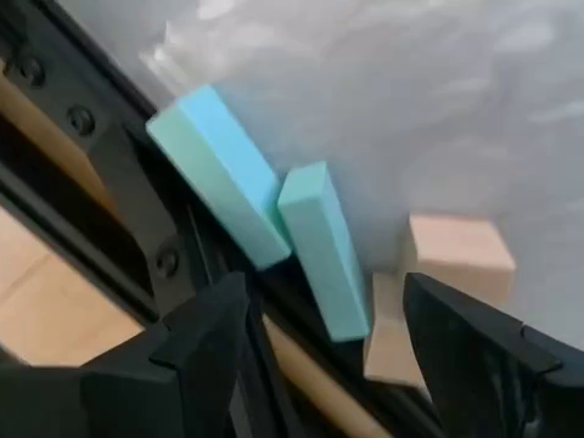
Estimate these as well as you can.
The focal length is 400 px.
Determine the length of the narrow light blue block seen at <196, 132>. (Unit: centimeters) 6.0 centimeters
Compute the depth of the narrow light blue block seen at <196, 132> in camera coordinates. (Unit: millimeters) 120 millimeters
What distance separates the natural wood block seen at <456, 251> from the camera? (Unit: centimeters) 13.3 centimeters
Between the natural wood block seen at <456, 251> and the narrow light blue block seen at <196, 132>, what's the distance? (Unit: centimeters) 9.4 centimeters
